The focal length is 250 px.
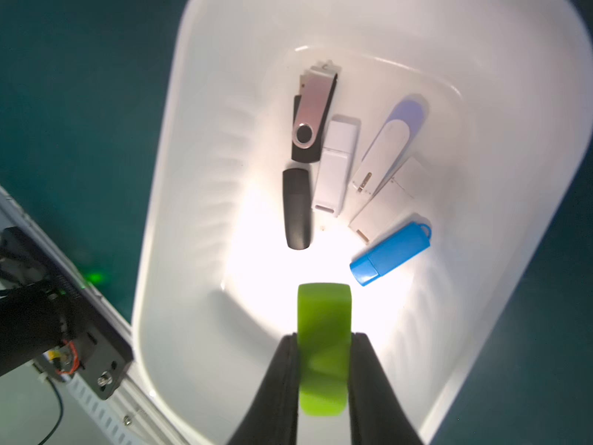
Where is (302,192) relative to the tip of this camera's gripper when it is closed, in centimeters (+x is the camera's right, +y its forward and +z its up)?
(-0.2, 6.9, 6.6)

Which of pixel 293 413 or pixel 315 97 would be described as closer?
pixel 293 413

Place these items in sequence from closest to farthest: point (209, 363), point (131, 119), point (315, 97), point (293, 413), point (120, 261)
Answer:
point (293, 413) < point (315, 97) < point (209, 363) < point (131, 119) < point (120, 261)

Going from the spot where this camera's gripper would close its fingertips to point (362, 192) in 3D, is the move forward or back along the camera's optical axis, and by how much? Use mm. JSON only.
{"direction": "forward", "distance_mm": 63}

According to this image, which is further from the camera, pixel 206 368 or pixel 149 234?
pixel 206 368

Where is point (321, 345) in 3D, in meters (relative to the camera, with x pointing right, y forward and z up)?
(0.008, 0.082, -0.037)

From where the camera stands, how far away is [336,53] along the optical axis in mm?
150

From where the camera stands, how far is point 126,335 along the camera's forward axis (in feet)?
0.885

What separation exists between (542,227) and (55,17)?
0.377 meters

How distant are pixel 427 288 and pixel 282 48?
0.166 metres

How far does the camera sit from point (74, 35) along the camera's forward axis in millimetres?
225

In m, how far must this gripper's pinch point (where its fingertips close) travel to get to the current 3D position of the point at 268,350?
0.111

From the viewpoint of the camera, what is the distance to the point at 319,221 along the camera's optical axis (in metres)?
0.173

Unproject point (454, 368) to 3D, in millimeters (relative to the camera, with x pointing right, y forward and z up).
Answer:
(65, 100, -56)

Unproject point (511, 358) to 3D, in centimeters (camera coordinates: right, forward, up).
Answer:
(13.5, 15.0, -7.9)

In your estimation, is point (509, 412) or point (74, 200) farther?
point (74, 200)

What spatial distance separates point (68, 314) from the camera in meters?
0.276

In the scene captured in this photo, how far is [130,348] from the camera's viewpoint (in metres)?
0.269

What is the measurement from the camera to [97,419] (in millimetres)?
305

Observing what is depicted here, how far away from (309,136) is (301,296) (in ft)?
0.349

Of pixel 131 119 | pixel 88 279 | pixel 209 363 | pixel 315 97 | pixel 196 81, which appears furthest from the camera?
pixel 88 279

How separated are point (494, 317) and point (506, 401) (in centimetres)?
11.2

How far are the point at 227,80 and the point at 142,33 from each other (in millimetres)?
132

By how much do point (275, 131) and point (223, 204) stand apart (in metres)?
0.059

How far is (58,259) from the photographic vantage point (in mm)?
284

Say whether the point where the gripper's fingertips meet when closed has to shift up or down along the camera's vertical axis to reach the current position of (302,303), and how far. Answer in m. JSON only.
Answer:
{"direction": "up", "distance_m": 0.023}

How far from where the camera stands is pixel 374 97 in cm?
14.7
